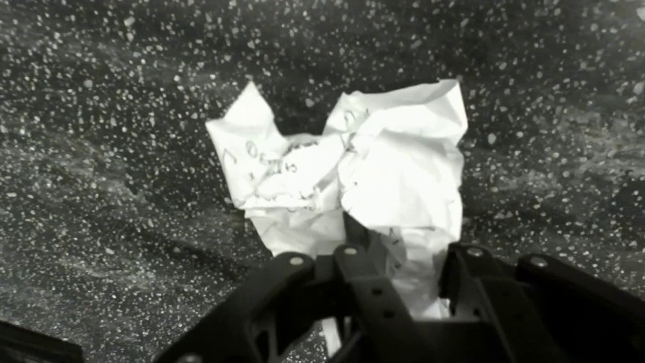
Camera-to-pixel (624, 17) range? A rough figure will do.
Approximately 12 centimetres.
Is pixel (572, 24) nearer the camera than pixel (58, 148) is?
Yep.
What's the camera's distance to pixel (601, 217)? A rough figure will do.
Around 15 centimetres.
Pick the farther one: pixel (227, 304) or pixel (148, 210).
Pixel (148, 210).
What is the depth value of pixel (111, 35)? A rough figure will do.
About 16 centimetres from the camera.
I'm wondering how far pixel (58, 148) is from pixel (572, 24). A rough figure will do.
Around 23 centimetres.
